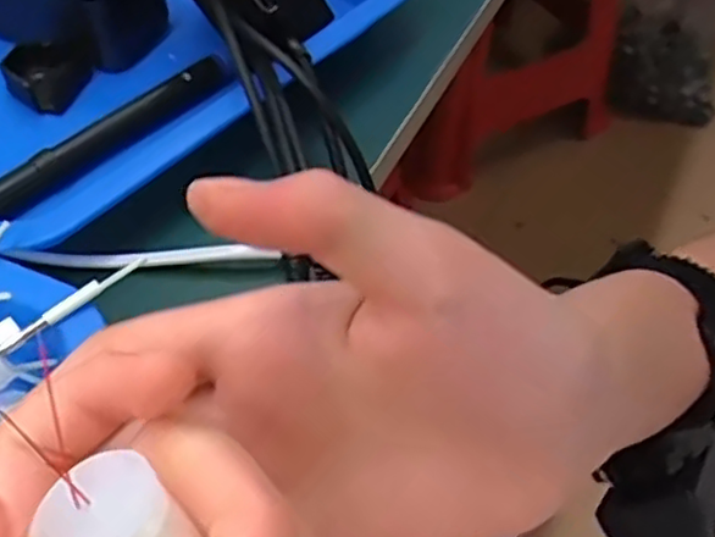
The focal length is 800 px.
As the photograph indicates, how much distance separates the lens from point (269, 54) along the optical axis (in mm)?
329

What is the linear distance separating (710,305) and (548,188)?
1148 mm

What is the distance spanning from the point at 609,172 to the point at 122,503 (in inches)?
55.77

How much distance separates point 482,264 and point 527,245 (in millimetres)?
1238

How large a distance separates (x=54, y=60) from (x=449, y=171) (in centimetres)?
96.6

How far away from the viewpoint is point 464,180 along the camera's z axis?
131.8cm

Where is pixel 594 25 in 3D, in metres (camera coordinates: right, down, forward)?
(0.377, -0.390, 1.298)

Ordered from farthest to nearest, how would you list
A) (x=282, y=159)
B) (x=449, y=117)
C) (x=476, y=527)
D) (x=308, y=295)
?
(x=449, y=117)
(x=282, y=159)
(x=476, y=527)
(x=308, y=295)

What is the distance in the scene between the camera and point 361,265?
0.16 meters

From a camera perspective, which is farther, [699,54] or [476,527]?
[699,54]

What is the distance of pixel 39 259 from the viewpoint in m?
0.31

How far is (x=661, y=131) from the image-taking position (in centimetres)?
145.6

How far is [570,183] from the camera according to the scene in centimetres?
140.9

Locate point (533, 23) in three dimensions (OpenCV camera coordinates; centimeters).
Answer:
(33.8, -47.3, 155.7)

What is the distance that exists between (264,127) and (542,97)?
113.6 cm

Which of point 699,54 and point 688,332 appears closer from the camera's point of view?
point 688,332

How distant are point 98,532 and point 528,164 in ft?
4.34

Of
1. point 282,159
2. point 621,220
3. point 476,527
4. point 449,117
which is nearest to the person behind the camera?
point 476,527

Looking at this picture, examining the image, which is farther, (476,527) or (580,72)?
(580,72)

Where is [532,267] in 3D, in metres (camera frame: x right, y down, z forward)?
(0.296, -0.002, 1.399)

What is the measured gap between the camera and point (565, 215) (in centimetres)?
139.4

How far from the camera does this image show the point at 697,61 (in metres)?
1.44

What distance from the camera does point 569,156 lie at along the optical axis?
1.41 metres
